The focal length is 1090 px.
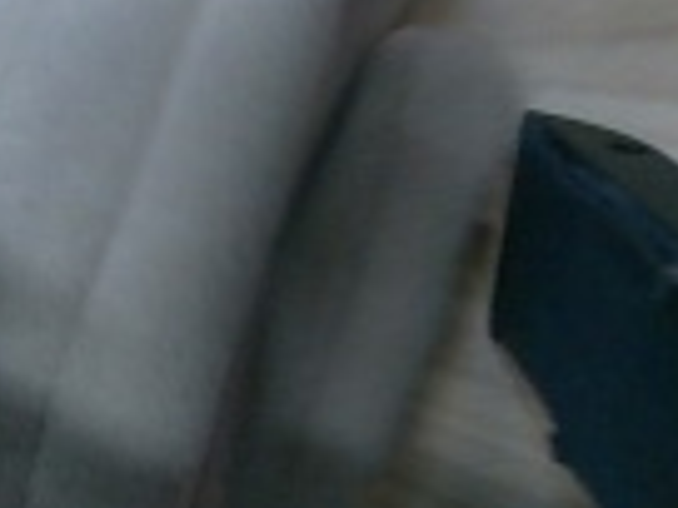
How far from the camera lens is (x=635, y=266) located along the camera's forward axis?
0.261ft

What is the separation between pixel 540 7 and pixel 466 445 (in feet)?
0.168

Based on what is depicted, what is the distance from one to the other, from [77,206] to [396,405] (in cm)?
3.2

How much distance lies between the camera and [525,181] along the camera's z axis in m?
0.094

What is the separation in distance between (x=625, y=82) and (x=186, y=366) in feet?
0.202

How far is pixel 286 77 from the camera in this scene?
9.0 centimetres

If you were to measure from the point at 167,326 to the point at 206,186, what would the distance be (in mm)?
12

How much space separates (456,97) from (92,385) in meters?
0.043

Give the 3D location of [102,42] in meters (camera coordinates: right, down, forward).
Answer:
(-0.021, -0.018, 0.092)

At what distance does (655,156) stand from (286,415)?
0.036 m

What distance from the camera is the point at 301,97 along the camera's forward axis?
0.091 metres

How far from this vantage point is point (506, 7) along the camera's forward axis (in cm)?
12.9

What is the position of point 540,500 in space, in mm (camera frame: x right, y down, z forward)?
(18, 22, 109)

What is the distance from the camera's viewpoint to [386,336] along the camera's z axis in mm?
97

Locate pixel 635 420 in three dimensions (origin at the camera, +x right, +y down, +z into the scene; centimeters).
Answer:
(1.9, 1.1, 8.1)

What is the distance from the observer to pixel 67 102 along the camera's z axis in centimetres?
9.0

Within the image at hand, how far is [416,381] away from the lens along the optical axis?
0.321 feet

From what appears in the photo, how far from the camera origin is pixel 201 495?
3.68 inches
